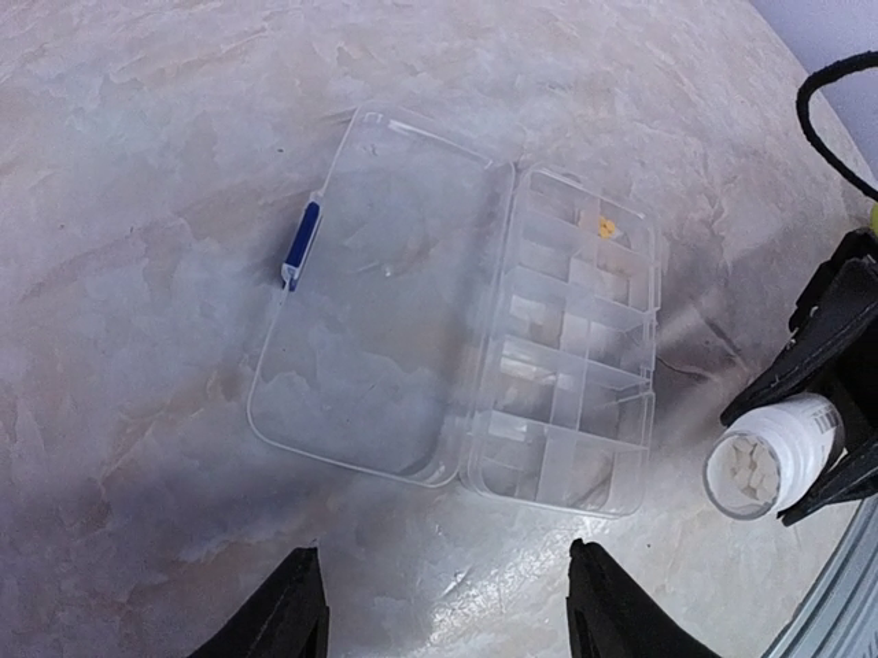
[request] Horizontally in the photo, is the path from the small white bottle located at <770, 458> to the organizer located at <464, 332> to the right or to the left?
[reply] left
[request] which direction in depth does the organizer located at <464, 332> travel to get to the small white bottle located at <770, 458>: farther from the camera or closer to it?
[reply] closer
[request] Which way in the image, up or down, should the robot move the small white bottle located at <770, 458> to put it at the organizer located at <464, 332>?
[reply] up
